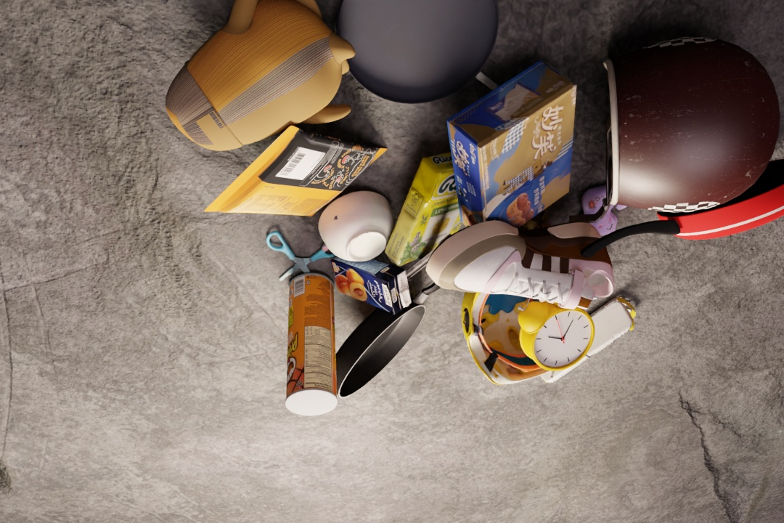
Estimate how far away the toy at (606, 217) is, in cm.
105.5
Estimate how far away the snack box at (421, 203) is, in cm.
96.0
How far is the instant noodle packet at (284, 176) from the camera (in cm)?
87.2
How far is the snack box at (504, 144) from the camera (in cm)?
88.2
